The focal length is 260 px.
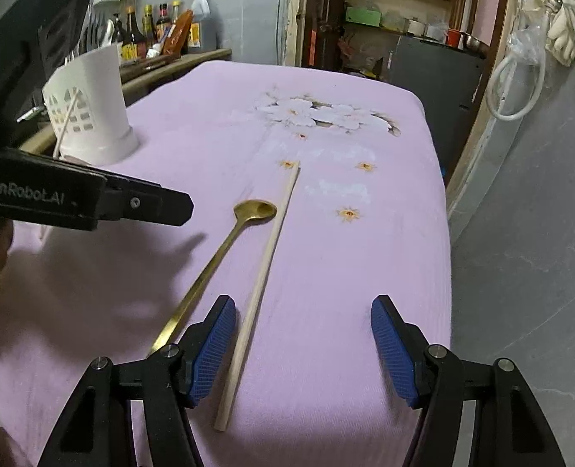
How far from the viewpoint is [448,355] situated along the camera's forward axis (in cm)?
6.5

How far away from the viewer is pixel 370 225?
6.51 inches

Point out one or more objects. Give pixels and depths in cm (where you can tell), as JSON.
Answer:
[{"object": "doorway", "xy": [383, 16]}, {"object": "pale wooden chopstick", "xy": [272, 241], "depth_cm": 15.4}, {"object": "gold spoon", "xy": [254, 209], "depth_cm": 17.1}, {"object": "white utensil holder", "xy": [91, 107]}, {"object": "grey wall", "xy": [550, 224]}]

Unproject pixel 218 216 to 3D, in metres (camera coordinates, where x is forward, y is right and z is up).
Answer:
(0.167, -0.046, 0.011)

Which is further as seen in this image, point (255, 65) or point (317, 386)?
point (255, 65)

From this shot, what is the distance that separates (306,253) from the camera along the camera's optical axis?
0.149 m

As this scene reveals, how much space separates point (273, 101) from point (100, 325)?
0.338 meters

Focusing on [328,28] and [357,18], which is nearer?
[328,28]

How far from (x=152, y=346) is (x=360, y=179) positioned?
18.6 cm

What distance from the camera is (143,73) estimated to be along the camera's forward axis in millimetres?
505

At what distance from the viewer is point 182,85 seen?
398 millimetres

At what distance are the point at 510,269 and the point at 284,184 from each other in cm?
72.2

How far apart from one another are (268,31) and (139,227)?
0.855 meters

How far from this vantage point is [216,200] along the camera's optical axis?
0.177 metres

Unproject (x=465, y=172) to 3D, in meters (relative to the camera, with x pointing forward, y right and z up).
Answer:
(0.771, 0.658, 0.230)

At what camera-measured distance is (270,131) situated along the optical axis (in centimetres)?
25.4

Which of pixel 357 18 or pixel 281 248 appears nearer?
pixel 281 248

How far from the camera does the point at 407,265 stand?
0.477 ft
